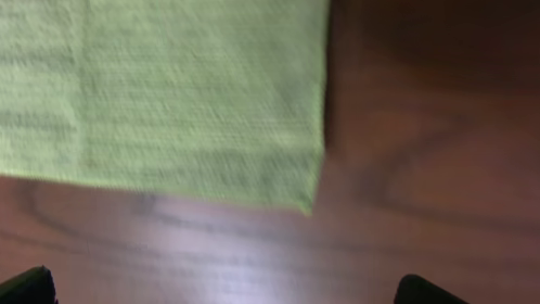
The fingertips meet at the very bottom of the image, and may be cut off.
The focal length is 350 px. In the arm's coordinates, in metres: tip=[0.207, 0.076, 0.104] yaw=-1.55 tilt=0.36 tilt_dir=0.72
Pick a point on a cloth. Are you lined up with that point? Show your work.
Cloth: pixel (130, 83)
Where the gripper would land: (271, 199)
Error right in the image: about -0.089 m
Error up in the image: about 0.068 m
Image right, in the arm's axes = (cos(yaw), sin(yaw)) = (cos(-1.55), sin(-1.55)) = (0.021, -1.000)
Image up, in the arm's axes = (-sin(yaw), cos(yaw)) = (1.000, 0.021)
Move = error right * image right + error up * image up = -0.089 * (0.021, -1.000) + 0.068 * (1.000, 0.021) = (0.066, 0.090) m
Goal = tip + move = (0.207, 0.076) + (0.066, 0.090) = (0.273, 0.166) m
Distance to move = sqrt(0.066^2 + 0.090^2) = 0.112 m
Lined up (within 0.02 m)? 0.112 >= 0.02, so no
